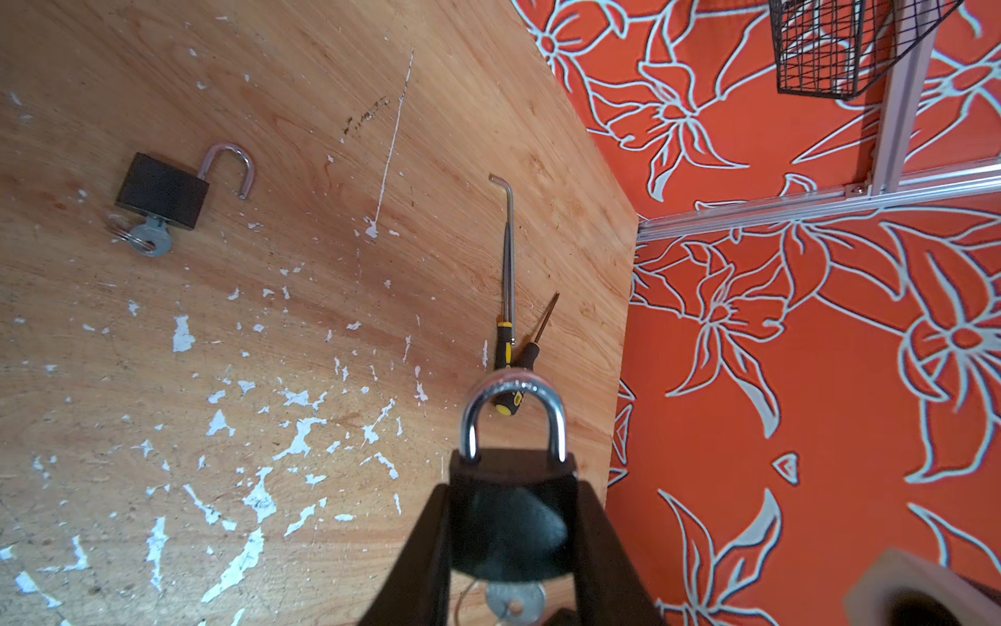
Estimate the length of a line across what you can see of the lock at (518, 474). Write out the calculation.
Actual span ≈ 3.1 cm
Edges: (449, 473), (576, 476)
Apparent span = sqrt((576 - 449)^2 + (476 - 473)^2) = 127 px
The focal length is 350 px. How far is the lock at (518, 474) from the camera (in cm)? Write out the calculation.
Depth = focal length * actual span / apparent span = 350 * 3.1 / 127 = 8.5 cm
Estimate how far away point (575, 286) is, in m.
0.561
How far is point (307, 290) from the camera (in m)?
0.259
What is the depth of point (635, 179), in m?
0.720
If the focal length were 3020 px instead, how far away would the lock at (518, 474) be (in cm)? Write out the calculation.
Depth = focal length * actual span / apparent span = 3020 * 3.1 / 127 = 73.7 cm
